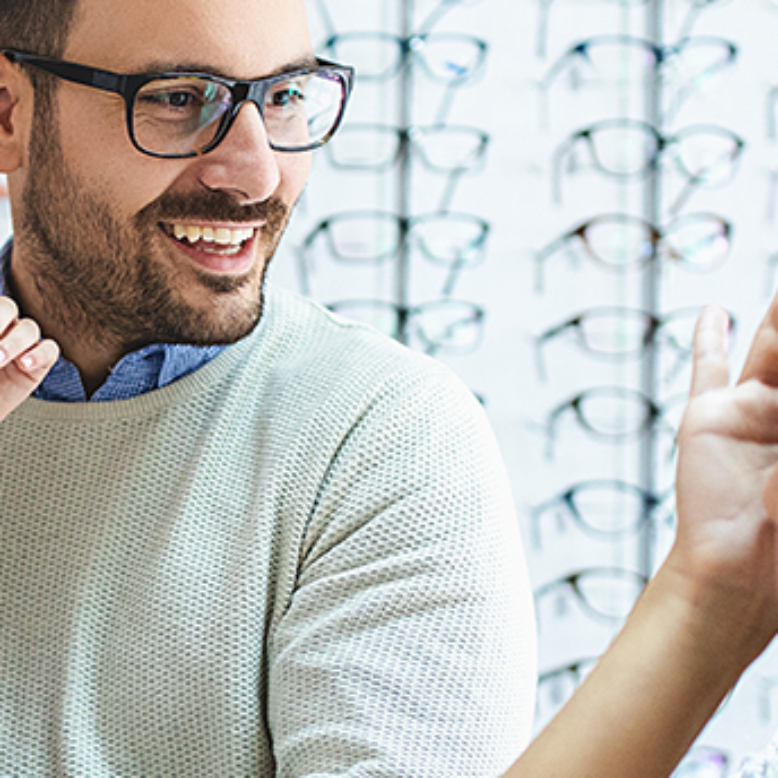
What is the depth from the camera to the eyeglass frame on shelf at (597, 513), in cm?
281.8
